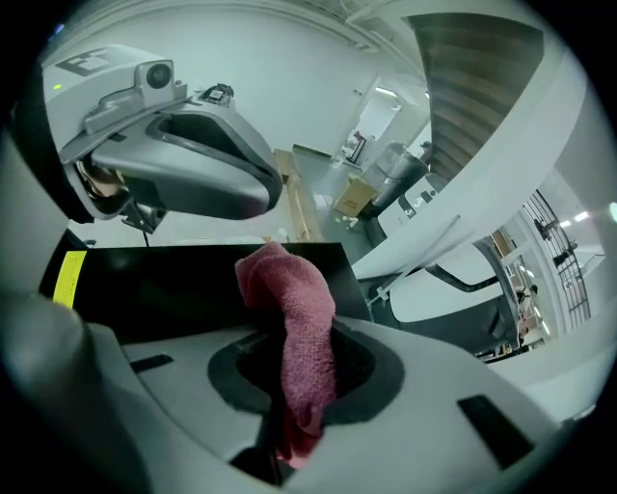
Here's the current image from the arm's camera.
<question>How do the spot at (405, 284) and the spot at (335, 271) compare, which is closer to the camera?</question>
<answer>The closer one is the spot at (335, 271).</answer>
<question>The spot at (382, 130) is how far from the camera?</question>
<answer>Roughly 2.79m from the viewpoint.</answer>
<question>which of the spot at (175, 229) and the spot at (390, 164) does the camera see from farther away</question>
<answer>The spot at (390, 164) lies farther out.</answer>
<question>Looking at this photo, what's the depth of the spot at (254, 234)?</question>
<answer>I'd say 1.70m.</answer>
